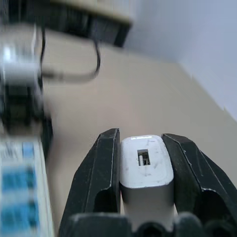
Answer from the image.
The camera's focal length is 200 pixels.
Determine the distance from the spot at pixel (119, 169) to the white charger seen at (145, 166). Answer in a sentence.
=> The Euclidean distance from the spot at pixel (119, 169) to the white charger seen at (145, 166) measures 1.0 cm.
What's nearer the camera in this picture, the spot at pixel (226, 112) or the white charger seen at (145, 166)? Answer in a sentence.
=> Comparing the spot at pixel (226, 112) with the white charger seen at (145, 166), the nearer to the camera is the white charger seen at (145, 166).
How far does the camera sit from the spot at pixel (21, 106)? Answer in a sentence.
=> From the lens, the spot at pixel (21, 106) is about 26.8 cm away.
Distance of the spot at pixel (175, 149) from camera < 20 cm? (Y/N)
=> Y
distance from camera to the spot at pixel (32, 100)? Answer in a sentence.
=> The depth of the spot at pixel (32, 100) is 27.2 cm.
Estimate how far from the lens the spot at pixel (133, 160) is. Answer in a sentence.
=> In this image, the depth of the spot at pixel (133, 160) is roughly 8.0 cm.
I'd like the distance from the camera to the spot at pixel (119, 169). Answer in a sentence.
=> The depth at the spot at pixel (119, 169) is 7.6 cm.
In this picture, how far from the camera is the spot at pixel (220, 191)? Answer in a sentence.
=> The spot at pixel (220, 191) has a depth from the camera of 5.8 cm.
